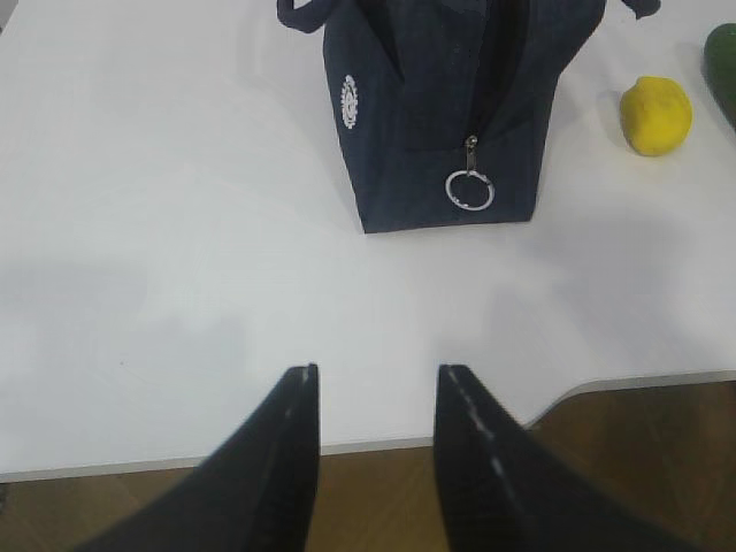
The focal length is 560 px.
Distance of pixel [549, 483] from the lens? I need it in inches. 3.0in
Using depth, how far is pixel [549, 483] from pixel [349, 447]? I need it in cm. 26.5cm
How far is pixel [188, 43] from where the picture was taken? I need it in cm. 53.7cm
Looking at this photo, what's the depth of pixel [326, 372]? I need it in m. 0.349m
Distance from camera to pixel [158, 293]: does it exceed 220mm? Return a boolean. true
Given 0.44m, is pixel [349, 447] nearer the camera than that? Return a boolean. true
